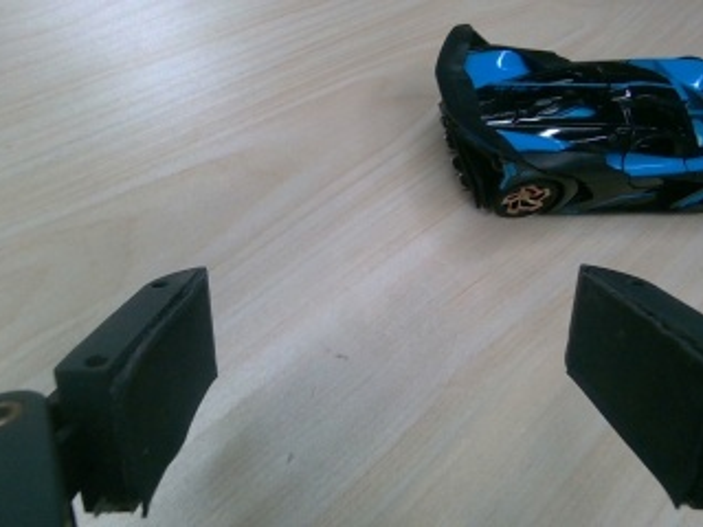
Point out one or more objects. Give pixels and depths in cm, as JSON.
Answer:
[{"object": "car", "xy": [614, 137], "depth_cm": 16.5}]

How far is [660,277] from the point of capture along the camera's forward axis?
0.576ft

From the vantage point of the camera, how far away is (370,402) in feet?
0.450

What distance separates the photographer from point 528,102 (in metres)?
0.167

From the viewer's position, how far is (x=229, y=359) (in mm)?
138

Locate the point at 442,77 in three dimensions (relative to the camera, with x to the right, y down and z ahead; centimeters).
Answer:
(3.2, -6.5, 16.7)

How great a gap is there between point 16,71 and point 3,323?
0.112 m

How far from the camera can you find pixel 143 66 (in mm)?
196

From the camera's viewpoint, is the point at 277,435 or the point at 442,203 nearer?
the point at 277,435

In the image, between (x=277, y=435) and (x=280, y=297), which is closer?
(x=277, y=435)

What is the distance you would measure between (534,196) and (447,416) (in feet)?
0.271

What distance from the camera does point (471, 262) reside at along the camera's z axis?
167 mm

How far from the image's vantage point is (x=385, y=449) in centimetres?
13.1

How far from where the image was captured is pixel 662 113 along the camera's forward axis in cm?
17.0

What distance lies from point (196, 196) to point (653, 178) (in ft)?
0.525

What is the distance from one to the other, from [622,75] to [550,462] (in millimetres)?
138

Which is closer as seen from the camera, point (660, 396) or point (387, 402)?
point (660, 396)

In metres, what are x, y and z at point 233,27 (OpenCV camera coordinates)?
(-0.054, -0.108, 0.217)
